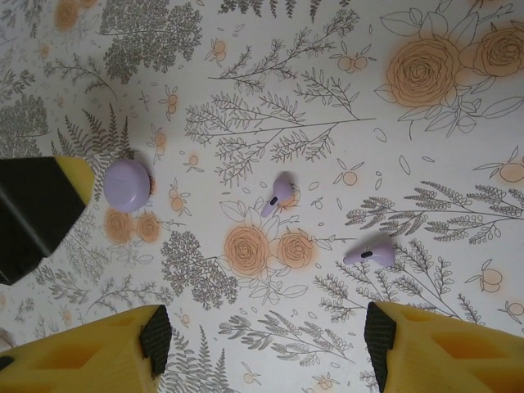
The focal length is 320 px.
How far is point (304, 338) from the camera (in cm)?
23.4
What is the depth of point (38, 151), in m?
0.375
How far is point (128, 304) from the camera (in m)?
0.315
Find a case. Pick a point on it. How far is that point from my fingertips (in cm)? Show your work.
Where the fingertips would meet: pixel (268, 318), depth: about 9.3 cm
Case: pixel (126, 185), depth: about 28.2 cm
Forward = object depth - fingertip depth = 28.2 - 9.3 = 18.9 cm
Right of the fingertips: about -12.3 cm
Down from the fingertips: about -4.5 cm
Total distance = sqrt(forward^2 + right^2 + down^2) = sqrt(18.9^2 + (-12.3)^2 + (-4.5)^2) = 23.0 cm
